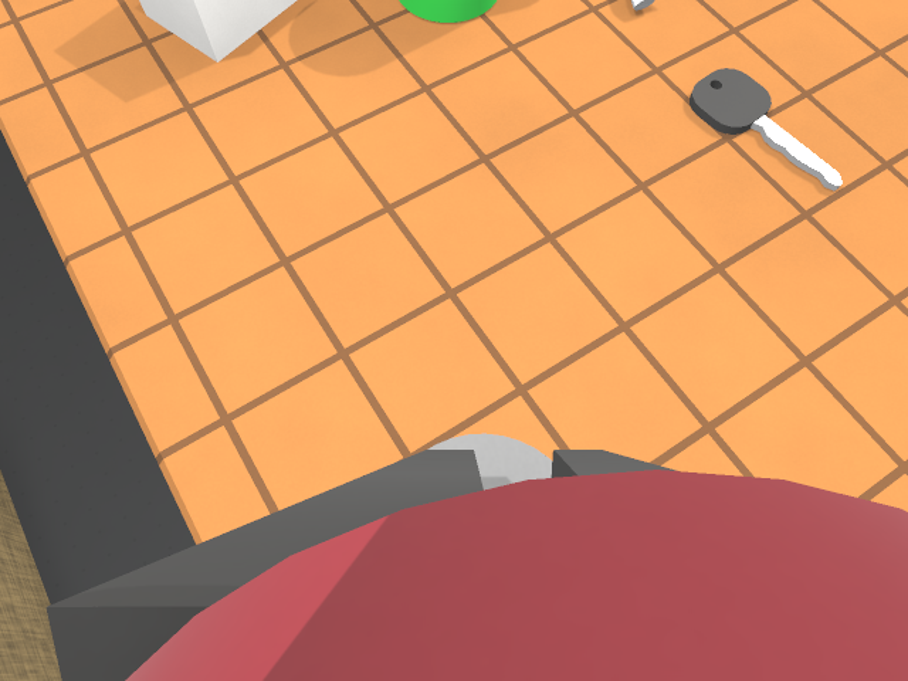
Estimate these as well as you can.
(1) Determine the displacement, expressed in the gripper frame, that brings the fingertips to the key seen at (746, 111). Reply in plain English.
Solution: Looks like 0.090 metres to the right, 0.045 metres up and 0.158 metres forward.
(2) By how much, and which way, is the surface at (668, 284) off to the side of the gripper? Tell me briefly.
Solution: 0.057 metres to the right.
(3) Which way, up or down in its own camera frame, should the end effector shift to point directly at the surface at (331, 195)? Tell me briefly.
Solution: Up from the camera's view.
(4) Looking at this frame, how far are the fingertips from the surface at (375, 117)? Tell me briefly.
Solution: My estimate: 0.171 metres.
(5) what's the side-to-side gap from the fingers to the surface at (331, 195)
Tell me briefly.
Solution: For the surface at (331, 195): 0.044 metres to the left.
